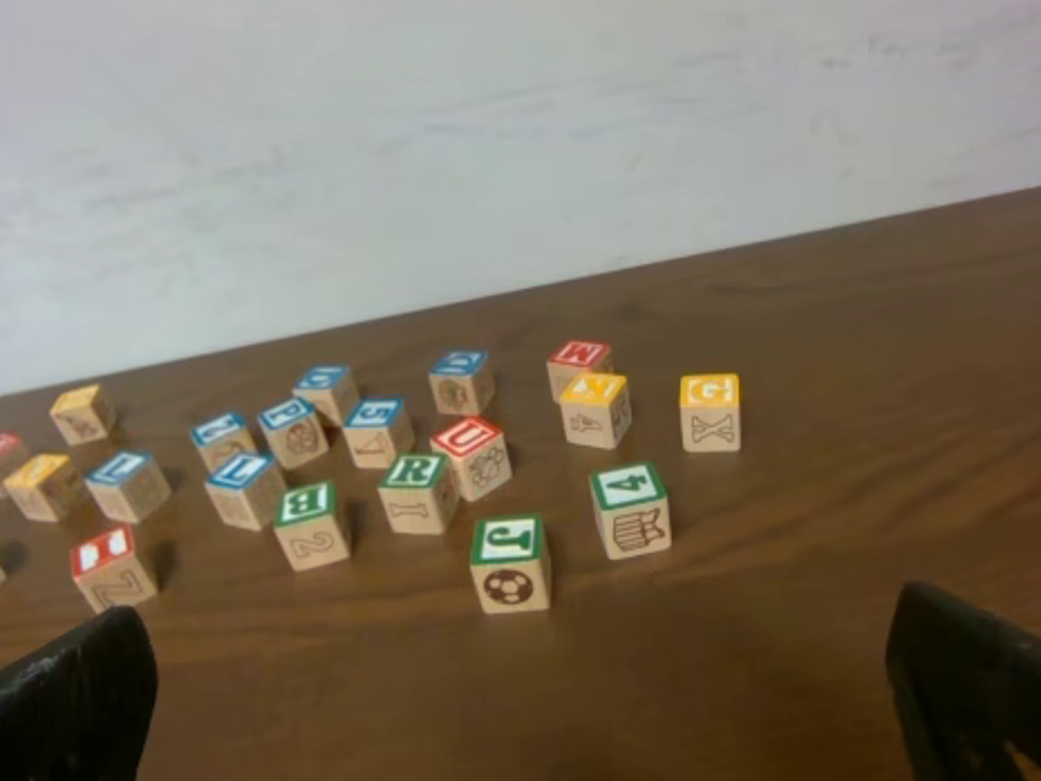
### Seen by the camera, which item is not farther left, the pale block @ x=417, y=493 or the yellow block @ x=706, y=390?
The yellow block

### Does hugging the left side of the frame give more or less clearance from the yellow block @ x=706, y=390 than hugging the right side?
More

